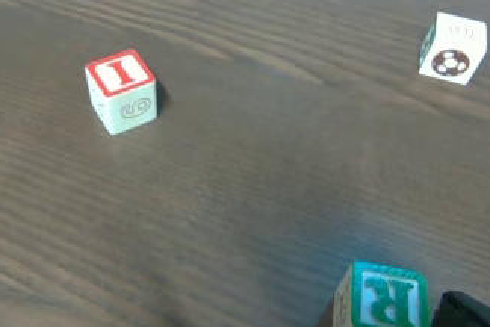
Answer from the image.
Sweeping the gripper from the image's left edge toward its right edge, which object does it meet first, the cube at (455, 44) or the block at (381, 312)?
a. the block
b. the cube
a
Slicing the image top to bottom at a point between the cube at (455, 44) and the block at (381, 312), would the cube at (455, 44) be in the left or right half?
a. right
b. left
a
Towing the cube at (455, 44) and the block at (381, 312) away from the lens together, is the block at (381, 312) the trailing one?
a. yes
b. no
a
